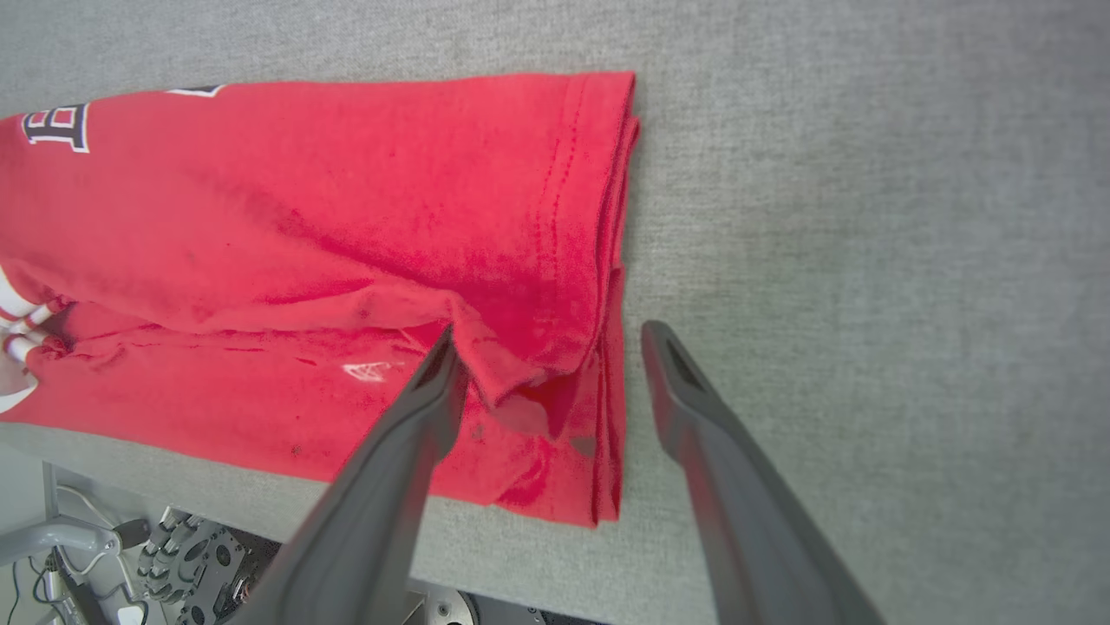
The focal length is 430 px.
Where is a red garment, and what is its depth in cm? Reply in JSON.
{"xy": [271, 226], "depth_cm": 14.3}
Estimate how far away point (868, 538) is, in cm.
11.7
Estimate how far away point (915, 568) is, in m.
0.115
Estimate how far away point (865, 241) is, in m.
0.109
